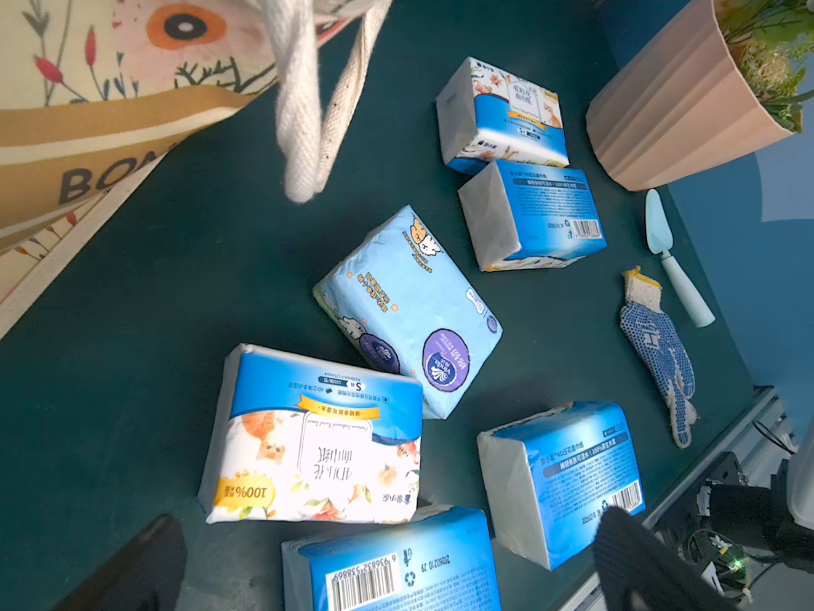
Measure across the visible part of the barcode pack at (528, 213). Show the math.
Real span ≈ 14.2 cm
Endpoints: (468, 230), (592, 196)
Apparent span = √((592 − 468)² + (230 − 196)²) = 129 px
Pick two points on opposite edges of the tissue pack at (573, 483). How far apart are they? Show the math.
Real span ≈ 13.9 cm
Endpoints: (489, 503), (637, 469)
Apparent span = √((637 − 489)² + (503 − 469)²) = 152 px
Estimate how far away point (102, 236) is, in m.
0.28
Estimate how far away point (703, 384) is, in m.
0.59
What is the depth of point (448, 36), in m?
0.51
